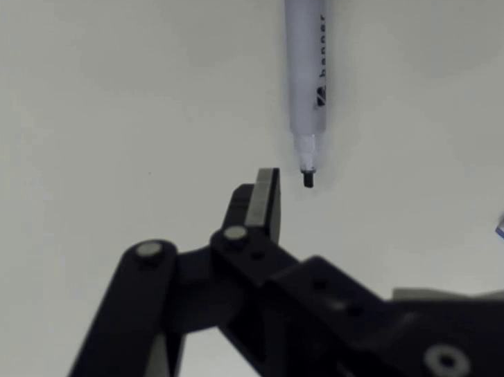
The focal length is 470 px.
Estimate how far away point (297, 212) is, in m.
0.226
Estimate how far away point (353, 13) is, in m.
0.203
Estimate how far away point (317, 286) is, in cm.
9.2
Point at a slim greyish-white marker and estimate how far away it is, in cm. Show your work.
Position in the image: (304, 23)
Edge pixels: (286, 42), (326, 40)
Size in pixels = sqrt((326 - 286)^2 + (42 - 40)^2) = 40 px
Physical size: about 1.7 cm
Distance from the camera = focal length * physical size / size in pixels = 470 * 1.7 / 40 = 20.0 cm
